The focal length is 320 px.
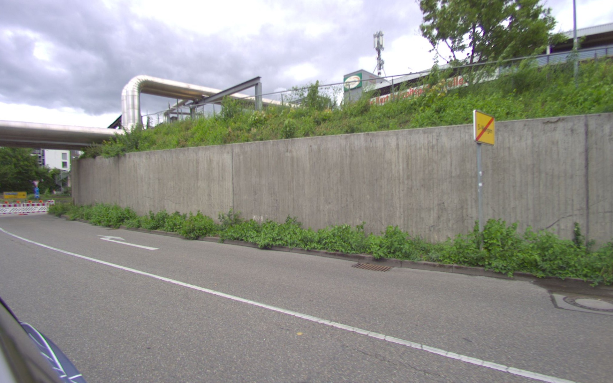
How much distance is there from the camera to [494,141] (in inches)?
255

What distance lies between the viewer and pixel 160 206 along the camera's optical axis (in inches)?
595

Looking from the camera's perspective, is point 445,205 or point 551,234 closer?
point 551,234

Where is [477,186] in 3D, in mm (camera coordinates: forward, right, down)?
(7188, 3957, -91)

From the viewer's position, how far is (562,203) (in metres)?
6.35

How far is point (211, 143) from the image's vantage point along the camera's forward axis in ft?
44.9

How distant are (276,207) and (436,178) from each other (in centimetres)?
518

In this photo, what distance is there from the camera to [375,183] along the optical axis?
865 centimetres

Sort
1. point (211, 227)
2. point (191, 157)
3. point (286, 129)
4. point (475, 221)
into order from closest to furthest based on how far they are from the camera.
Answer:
point (475, 221) → point (211, 227) → point (286, 129) → point (191, 157)

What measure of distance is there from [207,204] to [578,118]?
37.7ft

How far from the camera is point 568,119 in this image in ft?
20.6

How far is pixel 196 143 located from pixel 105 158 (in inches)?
340

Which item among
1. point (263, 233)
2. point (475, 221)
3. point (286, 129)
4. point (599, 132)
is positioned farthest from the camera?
point (286, 129)

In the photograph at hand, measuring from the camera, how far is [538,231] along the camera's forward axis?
21.6ft

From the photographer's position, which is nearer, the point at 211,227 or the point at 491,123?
the point at 491,123

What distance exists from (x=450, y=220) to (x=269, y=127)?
8444 mm

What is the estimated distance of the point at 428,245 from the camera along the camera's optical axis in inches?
292

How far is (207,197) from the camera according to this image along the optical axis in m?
12.8

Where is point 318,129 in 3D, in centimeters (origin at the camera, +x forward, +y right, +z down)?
(1185, 62, -221)

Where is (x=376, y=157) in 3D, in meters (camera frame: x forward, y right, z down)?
(8.60, 2.03, -0.87)

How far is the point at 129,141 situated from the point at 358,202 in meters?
15.7

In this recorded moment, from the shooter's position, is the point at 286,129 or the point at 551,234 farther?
the point at 286,129

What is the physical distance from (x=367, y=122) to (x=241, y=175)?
482cm
